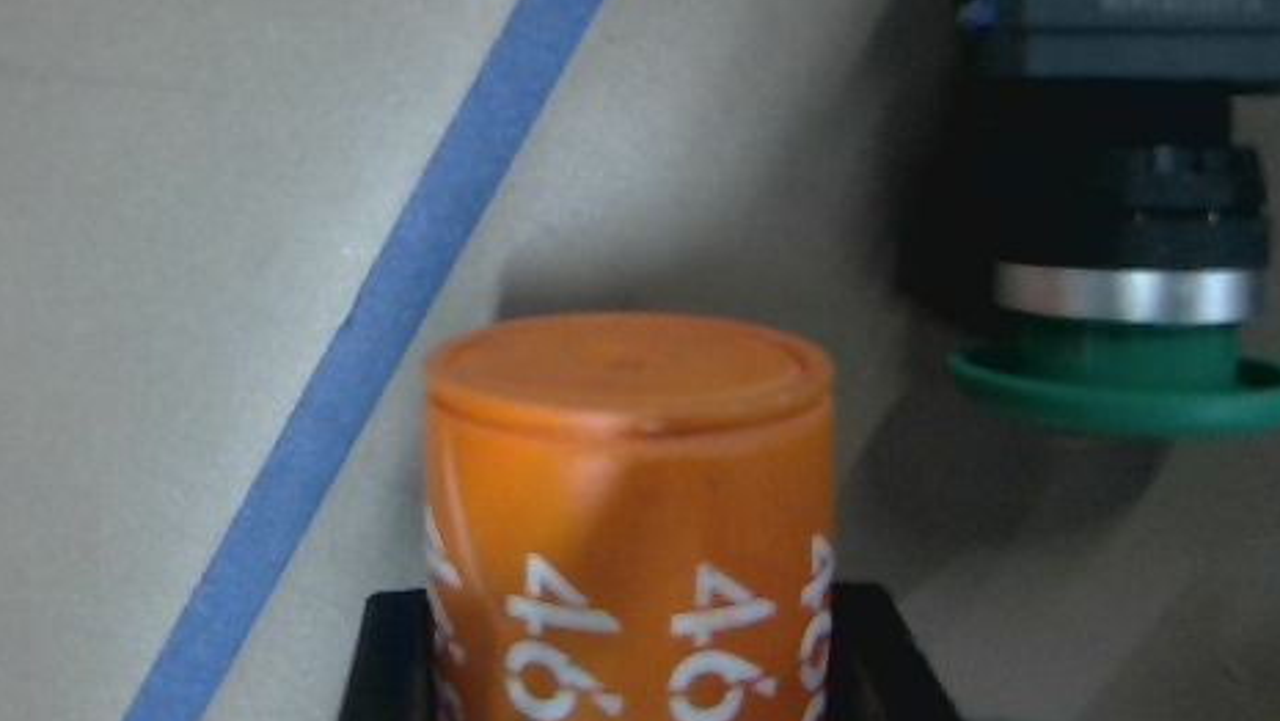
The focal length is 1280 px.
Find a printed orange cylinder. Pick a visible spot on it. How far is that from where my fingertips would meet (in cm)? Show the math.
Where the fingertips would meet: pixel (621, 660), depth ≈ 16.0 cm
Printed orange cylinder: pixel (628, 460), depth ≈ 12.5 cm
Ahead = object depth - fingertip depth = 12.5 - 16.0 = -3.5 cm
Right of the fingertips ≈ -0.2 cm
Down from the fingertips ≈ -3.2 cm
Total distance = √(ahead² + right² + down²) = √((-3.5)² + (-0.2)² + (-3.2)²) = 4.7 cm
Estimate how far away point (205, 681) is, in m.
0.189
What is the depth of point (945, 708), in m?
0.125
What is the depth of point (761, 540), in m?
0.129
